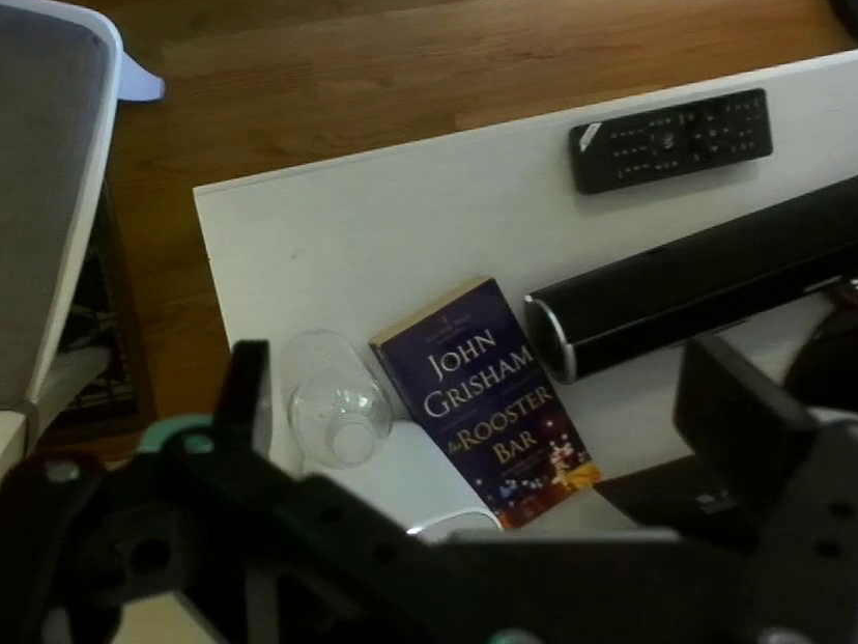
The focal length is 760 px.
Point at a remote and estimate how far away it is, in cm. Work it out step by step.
Pixel: (671, 143)
Endpoints: (571, 164), (768, 121)
Span in the image = √((768 − 571)² + (164 − 121)²) = 202 px
True span ≈ 16.3 cm
Distance from the camera = focal length × true span ÷ span in the image = 760 × 16.3 ÷ 202 = 61.3 cm
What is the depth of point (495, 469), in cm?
60.1
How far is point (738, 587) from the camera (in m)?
0.078
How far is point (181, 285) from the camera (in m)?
1.241
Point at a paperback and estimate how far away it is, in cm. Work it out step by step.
Pixel: (486, 404)
Endpoints: (432, 312), (545, 508)
Span in the image = √((545 − 432)² + (508 − 312)²) = 226 px
True span ≈ 18.4 cm
Distance from the camera = focal length × true span ÷ span in the image = 760 × 18.4 ÷ 226 = 61.9 cm
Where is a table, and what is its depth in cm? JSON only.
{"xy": [382, 229], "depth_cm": 60.4}
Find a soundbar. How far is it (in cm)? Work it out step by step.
Pixel: (755, 259)
Endpoints: (754, 212), (787, 301)
Span in the image = √((787 − 754)² + (301 − 212)²) = 95 px
True span ≈ 7.3 cm
Distance from the camera = focal length × true span ÷ span in the image = 760 × 7.3 ÷ 95 = 58.4 cm
